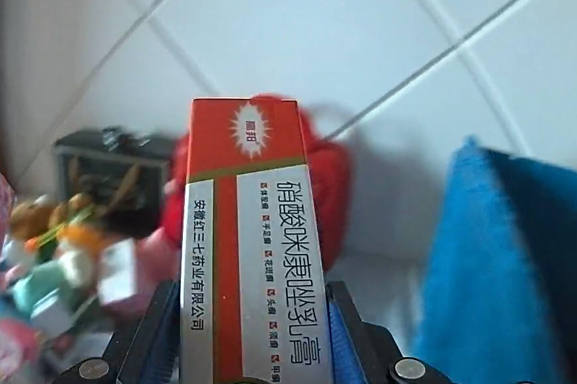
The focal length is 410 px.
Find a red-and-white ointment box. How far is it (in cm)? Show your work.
Position in the image: (254, 309)
Endpoints: (180, 305), (326, 298)
Size in the image = √((326 - 180)² + (305 - 298)²) = 146 px
Actual size ≈ 4.0 cm
Depth = focal length · actual size / size in the image = 410 · 4.0 / 146 = 11.2 cm
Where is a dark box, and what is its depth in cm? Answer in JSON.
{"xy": [109, 157], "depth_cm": 72.8}
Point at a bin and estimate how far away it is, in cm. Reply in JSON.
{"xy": [525, 295], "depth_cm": 18.5}
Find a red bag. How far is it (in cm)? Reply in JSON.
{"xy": [327, 190], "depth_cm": 61.3}
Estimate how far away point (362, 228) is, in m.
0.789
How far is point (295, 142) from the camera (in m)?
0.141
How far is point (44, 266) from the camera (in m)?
0.491
